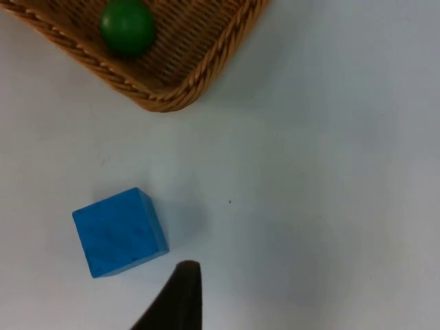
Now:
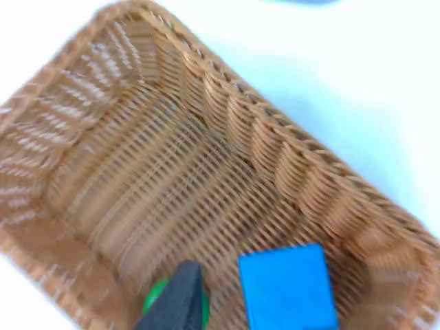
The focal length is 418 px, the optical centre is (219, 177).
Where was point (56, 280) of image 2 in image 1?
out of view
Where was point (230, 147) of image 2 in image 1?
out of view
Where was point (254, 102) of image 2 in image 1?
out of view
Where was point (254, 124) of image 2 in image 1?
out of view
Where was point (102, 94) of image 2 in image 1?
out of view
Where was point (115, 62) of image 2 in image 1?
out of view
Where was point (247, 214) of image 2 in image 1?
out of view
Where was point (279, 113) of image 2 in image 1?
out of view
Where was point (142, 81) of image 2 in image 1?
out of view
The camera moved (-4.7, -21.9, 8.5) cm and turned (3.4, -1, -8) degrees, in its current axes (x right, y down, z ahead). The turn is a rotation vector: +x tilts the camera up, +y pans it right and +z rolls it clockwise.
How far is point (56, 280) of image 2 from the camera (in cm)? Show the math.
In image 1: out of view, so can't triangulate
Depth ≈ 26.1 cm
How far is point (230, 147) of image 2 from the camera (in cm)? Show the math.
In image 1: out of view, so can't triangulate
Depth ≈ 32.3 cm
